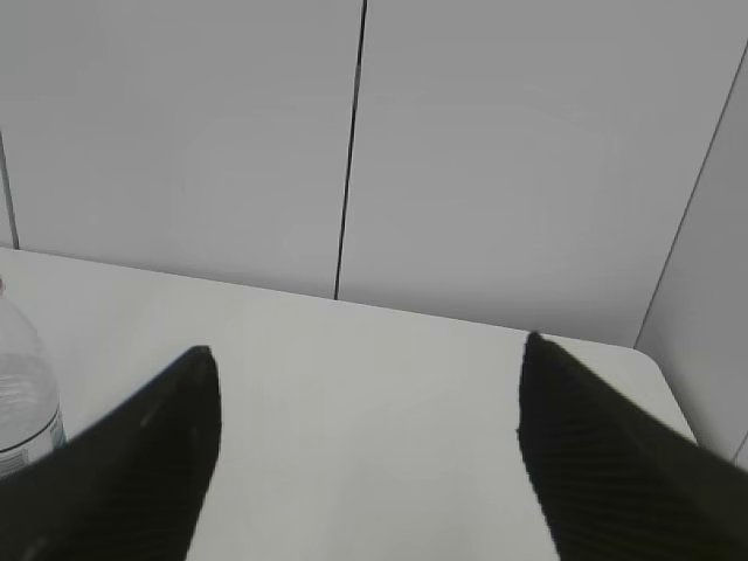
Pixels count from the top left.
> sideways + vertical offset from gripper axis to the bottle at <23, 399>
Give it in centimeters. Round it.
19 cm left, 13 cm down
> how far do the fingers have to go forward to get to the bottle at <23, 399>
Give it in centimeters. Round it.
17 cm
